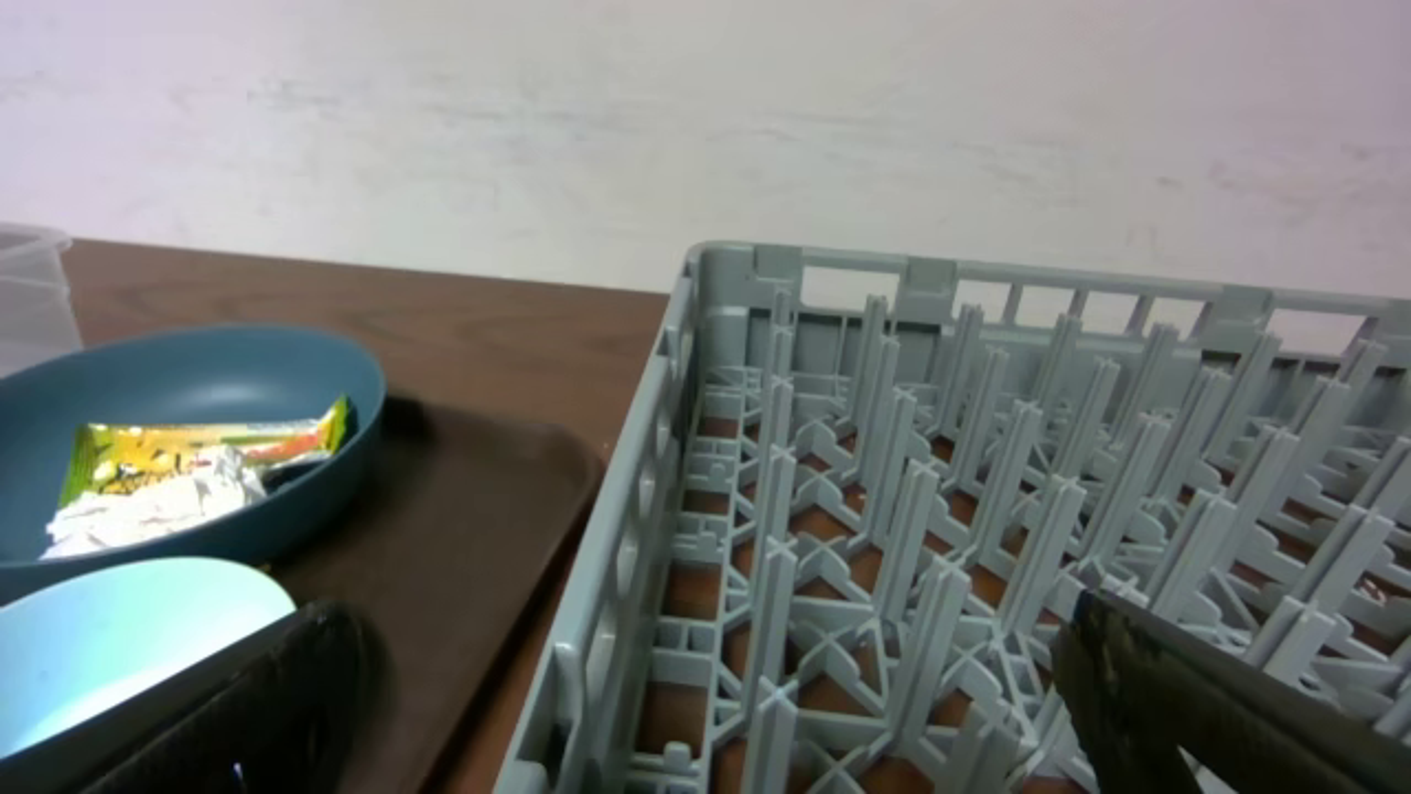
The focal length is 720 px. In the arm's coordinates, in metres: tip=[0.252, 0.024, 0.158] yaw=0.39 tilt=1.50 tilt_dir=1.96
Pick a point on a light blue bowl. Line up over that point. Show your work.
Light blue bowl: pixel (124, 625)
Spot straight below the gripper: below the picture
Offset right in the picture ≈ -0.200 m
Offset up in the picture ≈ 0.111 m
Picture right, in the arm's axes = (cos(yaw), sin(yaw)) = (cos(0.39), sin(0.39)) = (0.925, 0.380)
Picture up, in the arm's axes = (-sin(yaw), cos(yaw)) = (-0.380, 0.925)
Move = offset right × picture right + offset up × picture up = -0.200 × (0.925, 0.380) + 0.111 × (-0.380, 0.925) = (-0.227, 0.027) m
New position = tip + move = (0.252, 0.024) + (-0.227, 0.027) = (0.025, 0.051) m
Distance to move = √((-0.227)² + 0.027²) = 0.229 m
Lined up before the move (within 0.02 m)? 0.229 ≥ 0.02, so no
